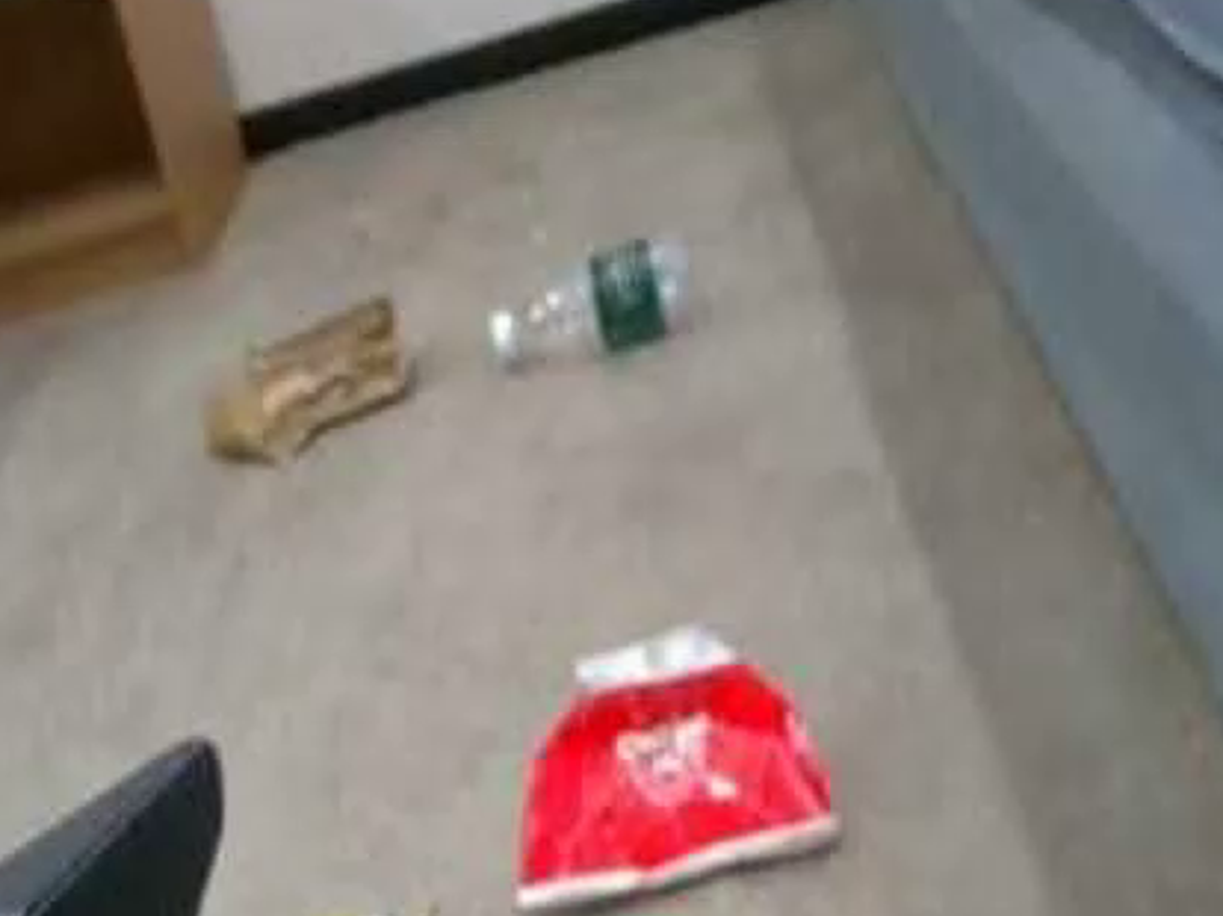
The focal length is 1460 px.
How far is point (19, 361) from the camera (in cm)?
157.3
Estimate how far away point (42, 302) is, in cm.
168.3
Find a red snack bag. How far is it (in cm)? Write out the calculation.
Position in the image: (675, 775)
Edge pixels: (528, 795), (803, 725)
Span in the image = √((803 − 528)² + (795 − 725)²) = 284 px
Real span ≈ 14.9 cm
Depth = focal length × real span / span in the image = 1460 × 14.9 / 284 = 76.6 cm
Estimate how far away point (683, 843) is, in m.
0.750
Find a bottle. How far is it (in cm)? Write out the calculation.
Position in the image: (615, 308)
Edge pixels: (490, 342), (683, 278)
Span in the image = √((683 − 490)² + (342 − 278)²) = 203 px
Real span ≈ 17.1 cm
Depth = focal length × real span / span in the image = 1460 × 17.1 / 203 = 123.0 cm
